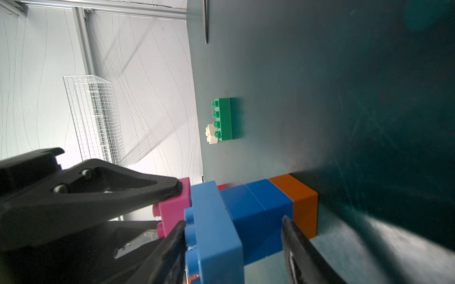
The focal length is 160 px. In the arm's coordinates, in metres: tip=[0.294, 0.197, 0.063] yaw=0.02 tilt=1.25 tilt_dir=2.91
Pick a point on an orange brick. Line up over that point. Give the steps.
Orange brick: at (299, 196)
Spot straight below the gripper: (308, 210)
Error right in the image ~ 0.005 m, after correcting for the viewing angle (in raw pixels, the point is left of the landing spot)
Error up in the image ~ 0.016 m
Image right, in the arm's axes = (cos(yaw), sin(yaw)) = (cos(0.02), sin(0.02)) = (1.000, 0.020)
Image up, in the arm's axes = (-sin(yaw), cos(yaw)) = (-0.020, 1.000)
Move = error right * image right + error up * image up = 0.005 * (1.000, 0.020) + 0.016 * (-0.020, 1.000) = (0.005, 0.016) m
Goal = tip + move = (0.294, 0.197) + (0.005, 0.016) = (0.299, 0.213) m
Length of the move = sqrt(0.005**2 + 0.016**2) = 0.017 m
Lined up before the move (within 0.02 m)? 0.017 < 0.02, so yes
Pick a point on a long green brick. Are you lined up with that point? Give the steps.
Long green brick: at (225, 119)
Spot straight below the gripper: (308, 210)
Error right in the image ~ -0.166 m
Error up in the image ~ 0.043 m
Image right, in the arm's axes = (cos(yaw), sin(yaw)) = (cos(0.02), sin(0.02)) = (1.000, 0.020)
Image up, in the arm's axes = (-sin(yaw), cos(yaw)) = (-0.020, 1.000)
Move = error right * image right + error up * image up = -0.166 * (1.000, 0.020) + 0.043 * (-0.020, 1.000) = (-0.167, 0.040) m
Goal = tip + move = (0.294, 0.197) + (-0.167, 0.040) = (0.127, 0.237) m
Length of the move = sqrt((-0.167)**2 + 0.040**2) = 0.172 m
Lined up (within 0.02 m)? 0.172 >= 0.02, so no
